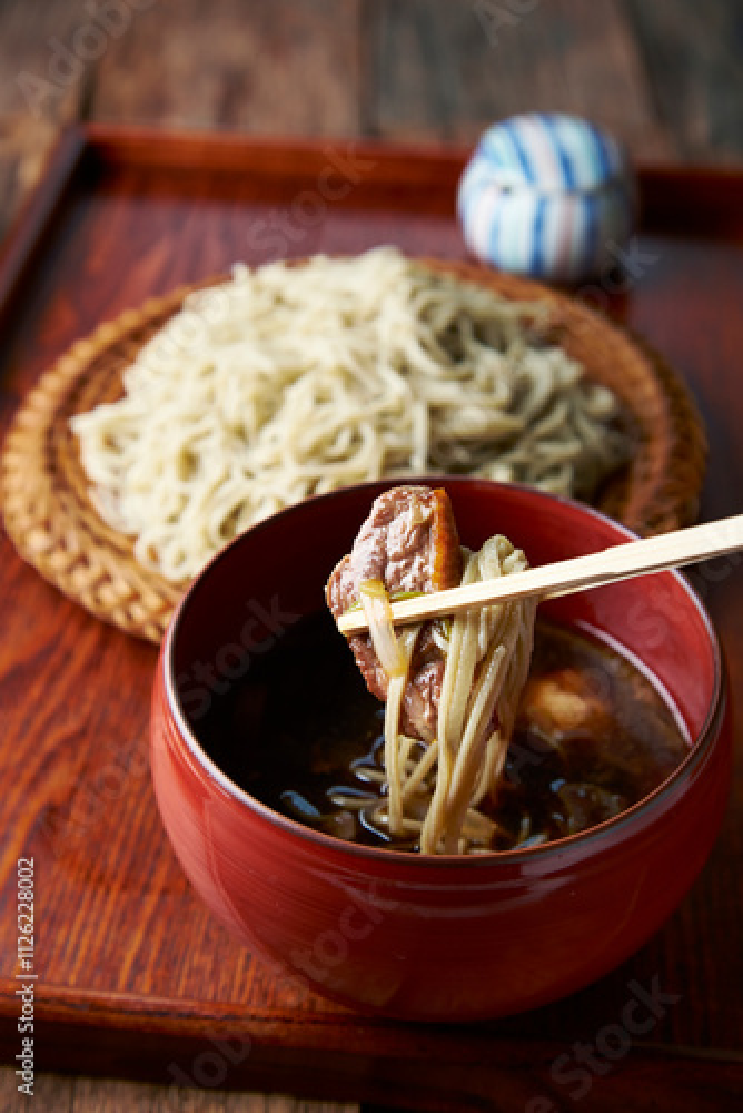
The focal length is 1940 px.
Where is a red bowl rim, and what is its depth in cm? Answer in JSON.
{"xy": [417, 858], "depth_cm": 41.0}
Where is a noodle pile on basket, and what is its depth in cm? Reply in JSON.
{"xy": [334, 399], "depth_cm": 62.9}
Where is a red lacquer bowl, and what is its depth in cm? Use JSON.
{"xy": [432, 898], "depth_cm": 41.3}
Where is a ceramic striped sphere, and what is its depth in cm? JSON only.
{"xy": [548, 197], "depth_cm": 74.7}
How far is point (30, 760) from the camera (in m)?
0.55
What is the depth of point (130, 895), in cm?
50.9
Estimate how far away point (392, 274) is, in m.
0.67
